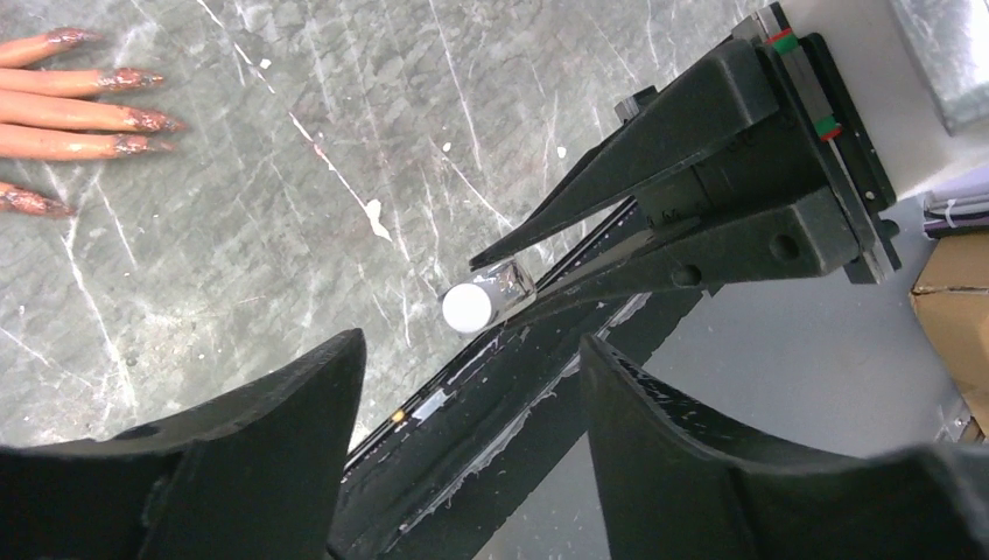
[INFO] distance camera to the small bottle: 16.9 cm
[INFO] gripper opening for the white cap: 1.5 cm
[INFO] nearest to cam (the cardboard box|the white cap): The white cap
